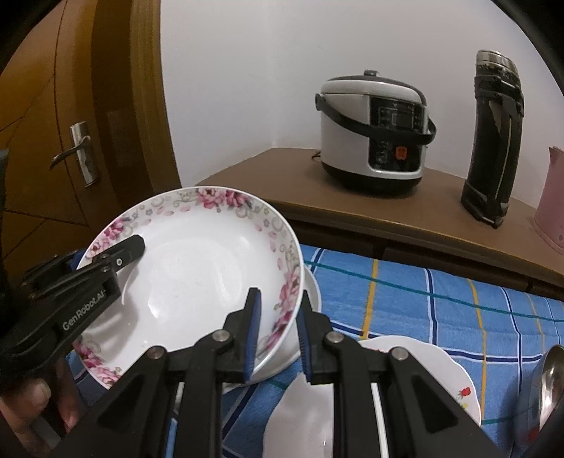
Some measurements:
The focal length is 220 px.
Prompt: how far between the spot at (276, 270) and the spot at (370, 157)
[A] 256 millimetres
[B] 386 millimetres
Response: A

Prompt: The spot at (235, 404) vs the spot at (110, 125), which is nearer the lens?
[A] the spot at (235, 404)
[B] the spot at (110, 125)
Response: A

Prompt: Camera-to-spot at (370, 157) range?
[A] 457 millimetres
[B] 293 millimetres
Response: B

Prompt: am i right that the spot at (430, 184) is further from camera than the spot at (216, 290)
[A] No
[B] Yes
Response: B

